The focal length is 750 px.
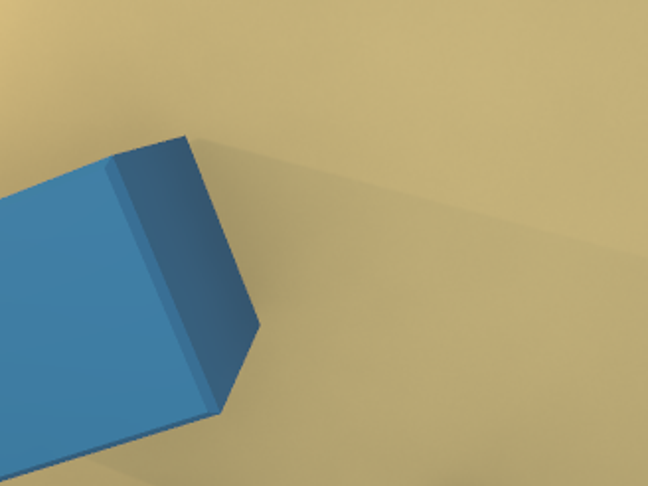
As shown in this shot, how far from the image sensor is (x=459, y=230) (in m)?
0.127

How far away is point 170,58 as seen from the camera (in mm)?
124

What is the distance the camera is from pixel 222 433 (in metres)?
0.138

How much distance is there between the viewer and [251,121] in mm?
126

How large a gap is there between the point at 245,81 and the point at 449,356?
59 millimetres

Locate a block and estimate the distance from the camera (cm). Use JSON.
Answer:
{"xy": [16, 336], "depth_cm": 9.3}

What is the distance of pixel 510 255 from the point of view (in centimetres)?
12.8

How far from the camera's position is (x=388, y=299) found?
0.131m

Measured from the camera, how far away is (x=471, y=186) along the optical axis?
0.126 m

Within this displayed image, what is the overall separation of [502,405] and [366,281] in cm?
3.3

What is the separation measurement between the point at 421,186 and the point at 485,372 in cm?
3.5

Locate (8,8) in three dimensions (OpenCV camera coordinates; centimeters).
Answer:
(-5.2, -3.9, 12.4)

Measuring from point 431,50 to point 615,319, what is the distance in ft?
0.180

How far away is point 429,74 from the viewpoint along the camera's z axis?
123 mm

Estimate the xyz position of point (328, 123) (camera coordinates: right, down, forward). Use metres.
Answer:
(0.001, -0.020, 0.125)
